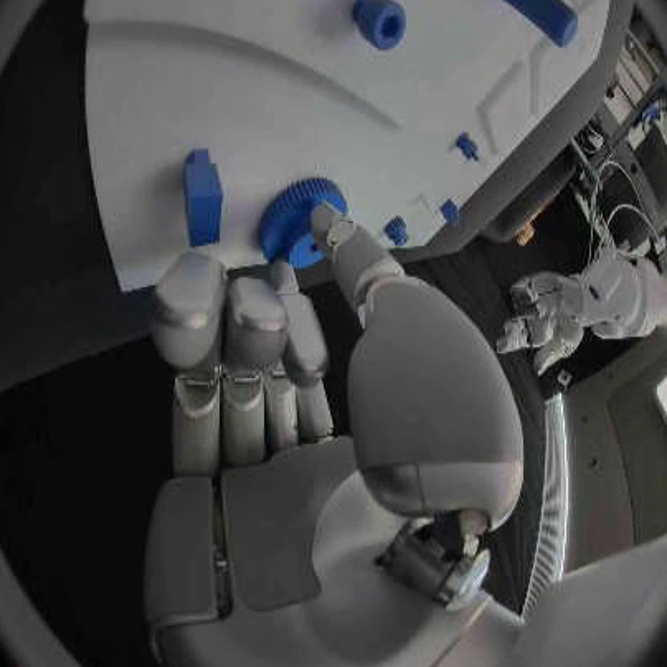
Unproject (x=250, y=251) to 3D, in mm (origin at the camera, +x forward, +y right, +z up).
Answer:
(137, -56, 43)

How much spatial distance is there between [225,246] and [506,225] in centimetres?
145.3

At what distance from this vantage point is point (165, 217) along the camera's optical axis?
0.080 m

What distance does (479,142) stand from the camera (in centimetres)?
15.6

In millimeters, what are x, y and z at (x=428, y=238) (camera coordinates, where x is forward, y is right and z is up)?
(324, 154, 121)

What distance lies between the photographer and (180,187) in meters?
0.073

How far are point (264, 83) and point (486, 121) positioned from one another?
0.185 meters

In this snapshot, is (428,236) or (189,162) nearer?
(189,162)

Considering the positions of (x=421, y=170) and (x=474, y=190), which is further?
(x=474, y=190)

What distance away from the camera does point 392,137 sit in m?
0.113

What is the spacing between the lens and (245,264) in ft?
0.479

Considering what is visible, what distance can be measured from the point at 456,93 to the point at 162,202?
175 mm

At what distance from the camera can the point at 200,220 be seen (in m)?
0.066

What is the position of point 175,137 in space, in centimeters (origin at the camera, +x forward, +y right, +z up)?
(5.6, -5.9, 5.6)

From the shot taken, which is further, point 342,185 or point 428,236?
point 428,236

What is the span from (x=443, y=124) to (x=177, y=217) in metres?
0.175

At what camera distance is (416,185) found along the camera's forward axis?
17.4 centimetres

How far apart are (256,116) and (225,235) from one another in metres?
0.060

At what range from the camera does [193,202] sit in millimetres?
59

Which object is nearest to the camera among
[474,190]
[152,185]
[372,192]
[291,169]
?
[152,185]

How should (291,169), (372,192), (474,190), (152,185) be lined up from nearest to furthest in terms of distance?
(152,185) < (291,169) < (372,192) < (474,190)

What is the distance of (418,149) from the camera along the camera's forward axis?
13.2 cm

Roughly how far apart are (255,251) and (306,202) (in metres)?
0.051
